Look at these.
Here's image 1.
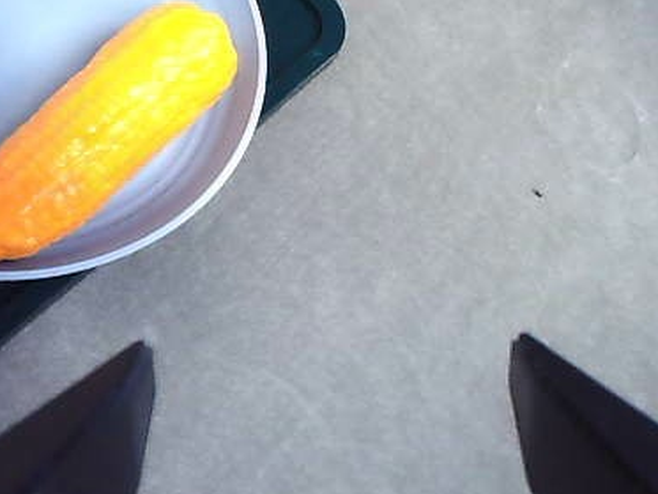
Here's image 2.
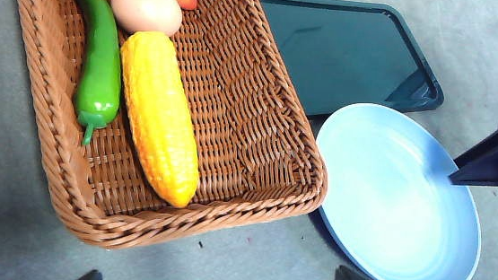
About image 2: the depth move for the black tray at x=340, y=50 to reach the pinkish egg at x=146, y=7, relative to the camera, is closer
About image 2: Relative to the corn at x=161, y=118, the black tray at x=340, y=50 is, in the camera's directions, 0.185 metres right, 0.113 metres up and 0.207 metres forward.
